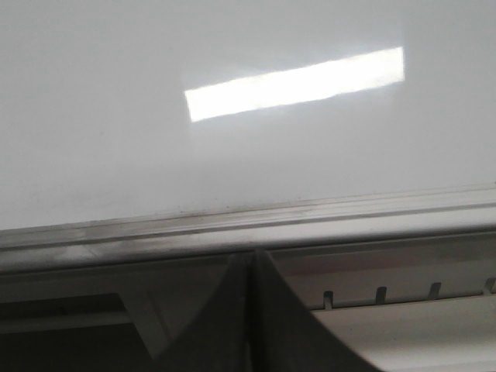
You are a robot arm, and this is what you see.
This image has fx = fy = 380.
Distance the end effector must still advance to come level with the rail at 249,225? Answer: About 6.2 centimeters.
